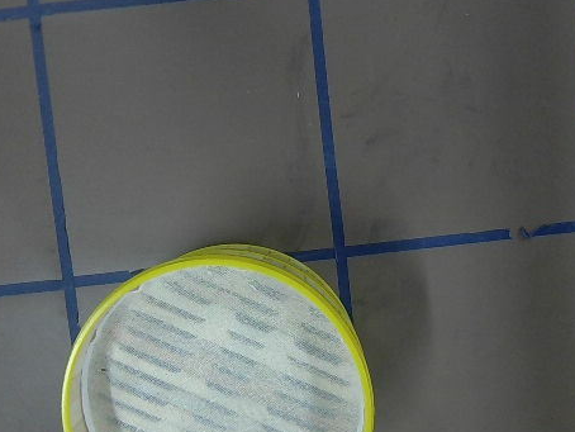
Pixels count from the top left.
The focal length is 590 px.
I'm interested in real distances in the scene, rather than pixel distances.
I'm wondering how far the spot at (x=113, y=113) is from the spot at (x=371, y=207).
About 9.6 inches
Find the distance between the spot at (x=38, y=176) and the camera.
About 21.2 inches
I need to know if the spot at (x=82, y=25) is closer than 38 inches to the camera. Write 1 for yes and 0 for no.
1
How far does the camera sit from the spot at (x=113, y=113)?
About 21.0 inches
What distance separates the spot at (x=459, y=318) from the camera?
About 20.5 inches
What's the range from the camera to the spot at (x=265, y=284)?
About 17.4 inches
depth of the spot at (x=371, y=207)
About 20.6 inches
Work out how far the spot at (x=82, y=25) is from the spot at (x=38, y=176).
About 5.4 inches
